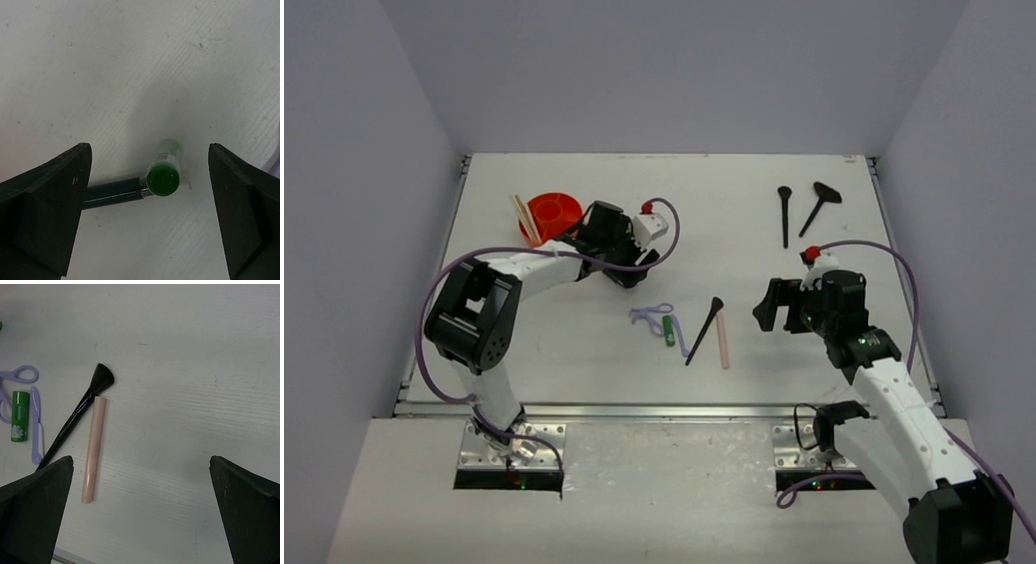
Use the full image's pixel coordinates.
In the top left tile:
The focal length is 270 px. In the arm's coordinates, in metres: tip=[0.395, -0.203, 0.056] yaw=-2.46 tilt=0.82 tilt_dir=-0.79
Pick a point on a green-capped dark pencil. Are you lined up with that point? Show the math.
Green-capped dark pencil: at (162, 179)
Where the gripper would land if lowered vertically: (159, 136)
Gap right in the image ≈ 0.009 m
Gap up in the image ≈ -0.015 m
Image right, in the arm's axes = (cos(yaw), sin(yaw)) = (cos(-2.46), sin(-2.46)) = (-0.777, -0.630)
Image up, in the arm's axes = (-sin(yaw), cos(yaw)) = (0.630, -0.777)
Move = gap right · image right + gap up · image up = 0.009 · (-0.777, -0.630) + (-0.015) · (0.630, -0.777) = (-0.016, 0.006) m
Goal = tip + move = (0.395, -0.203) + (-0.016, 0.006) = (0.379, -0.197) m
Distance to move = √((-0.016)² + 0.006²) = 0.017 m
Lined up (within 0.02 m)? 0.017 < 0.02, so yes
